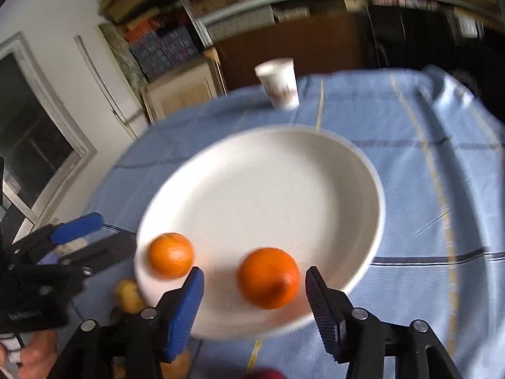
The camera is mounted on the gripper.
A robot reported the large orange-yellow round fruit near (269,274) as the more distant object compared with the paper cup. Was that report accurate?
No.
Compared with the large orange-yellow round fruit near (269,274), does the paper cup have more room between it and the photo's bottom edge?
Yes.
